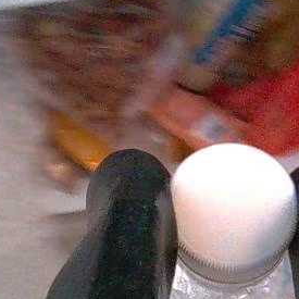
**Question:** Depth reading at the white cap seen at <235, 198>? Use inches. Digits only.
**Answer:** 3.4

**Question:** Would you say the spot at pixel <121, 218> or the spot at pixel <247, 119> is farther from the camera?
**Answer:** spot at pixel <247, 119>

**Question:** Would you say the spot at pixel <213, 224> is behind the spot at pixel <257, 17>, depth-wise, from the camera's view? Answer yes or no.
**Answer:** no

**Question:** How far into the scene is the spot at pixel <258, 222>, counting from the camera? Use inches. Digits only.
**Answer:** 3.4

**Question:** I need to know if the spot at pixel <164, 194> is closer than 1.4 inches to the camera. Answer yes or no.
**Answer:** no

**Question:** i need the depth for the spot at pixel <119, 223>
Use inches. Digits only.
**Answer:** 2.7

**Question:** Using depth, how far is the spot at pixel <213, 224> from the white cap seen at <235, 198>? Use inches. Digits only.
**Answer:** 0.3

